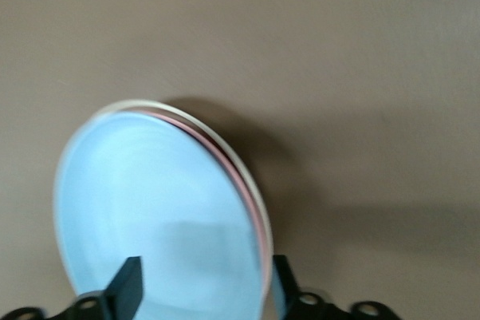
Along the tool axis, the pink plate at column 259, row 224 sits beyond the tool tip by 2.6 centimeters.
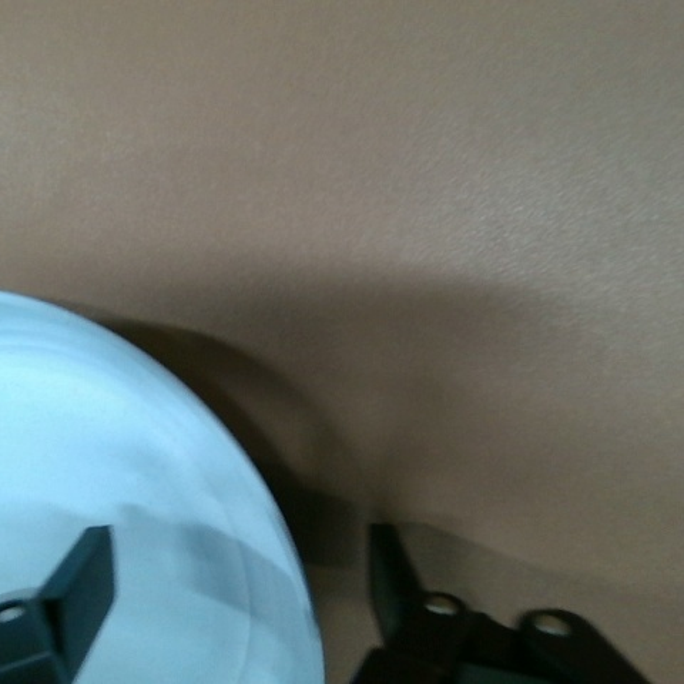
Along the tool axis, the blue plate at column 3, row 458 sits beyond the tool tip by 2.4 centimeters.
